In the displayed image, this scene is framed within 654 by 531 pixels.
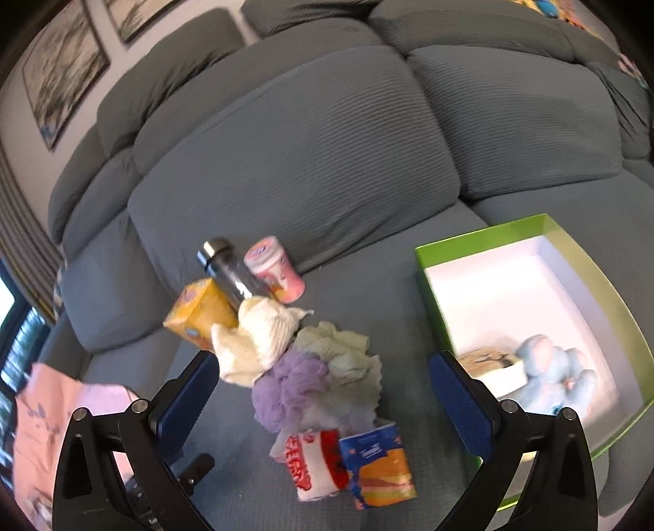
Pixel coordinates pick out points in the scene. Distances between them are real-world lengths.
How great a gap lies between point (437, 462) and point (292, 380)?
169 millimetres

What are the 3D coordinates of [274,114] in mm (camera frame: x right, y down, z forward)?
(-82, -265, 344)

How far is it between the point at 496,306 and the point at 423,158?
269 millimetres

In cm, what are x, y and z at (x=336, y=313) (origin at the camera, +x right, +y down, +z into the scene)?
(1.7, 5.1, 36.5)

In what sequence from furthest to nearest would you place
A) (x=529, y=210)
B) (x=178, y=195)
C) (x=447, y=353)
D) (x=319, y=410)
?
(x=178, y=195) > (x=529, y=210) > (x=319, y=410) > (x=447, y=353)

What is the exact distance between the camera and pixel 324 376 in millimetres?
252

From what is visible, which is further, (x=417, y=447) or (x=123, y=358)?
(x=123, y=358)

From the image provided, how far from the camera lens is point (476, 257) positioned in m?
0.273

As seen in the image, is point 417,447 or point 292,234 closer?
point 417,447

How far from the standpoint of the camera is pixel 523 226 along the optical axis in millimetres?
239

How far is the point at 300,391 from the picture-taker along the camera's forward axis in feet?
0.770

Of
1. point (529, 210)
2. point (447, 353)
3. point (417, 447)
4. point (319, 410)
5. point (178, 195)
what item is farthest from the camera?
point (178, 195)

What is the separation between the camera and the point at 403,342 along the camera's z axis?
11.16 inches

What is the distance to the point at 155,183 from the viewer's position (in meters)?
0.421

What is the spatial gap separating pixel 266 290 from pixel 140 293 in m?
0.377

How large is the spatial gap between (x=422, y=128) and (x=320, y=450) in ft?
1.545

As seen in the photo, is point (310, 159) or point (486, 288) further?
point (310, 159)

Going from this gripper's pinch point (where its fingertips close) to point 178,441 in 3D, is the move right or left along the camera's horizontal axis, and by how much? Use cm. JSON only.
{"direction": "left", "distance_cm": 5.0}

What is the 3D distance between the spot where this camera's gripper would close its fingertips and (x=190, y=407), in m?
0.075

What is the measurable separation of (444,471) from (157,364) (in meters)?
0.585

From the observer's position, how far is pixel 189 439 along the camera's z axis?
0.289 metres

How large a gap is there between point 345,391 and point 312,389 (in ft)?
0.123

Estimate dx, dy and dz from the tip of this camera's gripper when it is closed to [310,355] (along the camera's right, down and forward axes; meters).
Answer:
(-0.016, 0.044, 0.128)

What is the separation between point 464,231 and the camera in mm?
374

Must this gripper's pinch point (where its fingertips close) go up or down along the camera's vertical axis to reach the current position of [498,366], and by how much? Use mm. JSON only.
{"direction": "down", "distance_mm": 28}

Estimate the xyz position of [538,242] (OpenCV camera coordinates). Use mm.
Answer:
(284, -48, 246)

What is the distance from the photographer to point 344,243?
0.431 metres
